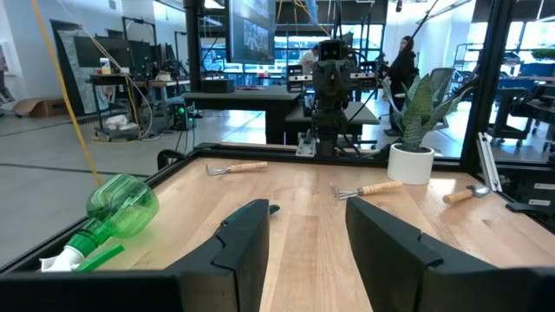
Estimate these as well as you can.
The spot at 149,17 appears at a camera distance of 206.0 in.
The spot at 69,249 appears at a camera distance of 13.6 in.
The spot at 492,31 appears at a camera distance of 24.2 in.
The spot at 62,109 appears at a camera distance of 209.6 in.
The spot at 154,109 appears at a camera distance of 177.9 in.
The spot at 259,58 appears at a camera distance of 51.4 in.
